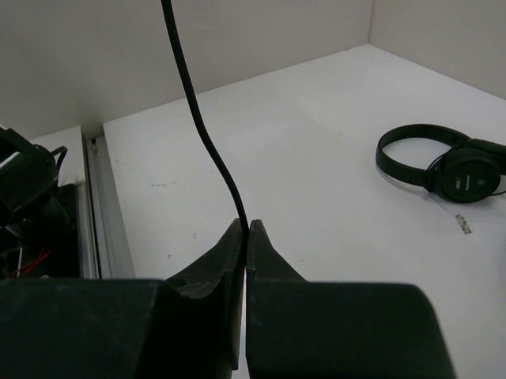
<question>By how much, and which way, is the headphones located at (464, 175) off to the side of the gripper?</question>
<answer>25.5 cm right</answer>
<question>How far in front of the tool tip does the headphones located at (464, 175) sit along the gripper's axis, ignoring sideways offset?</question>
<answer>17.4 cm</answer>
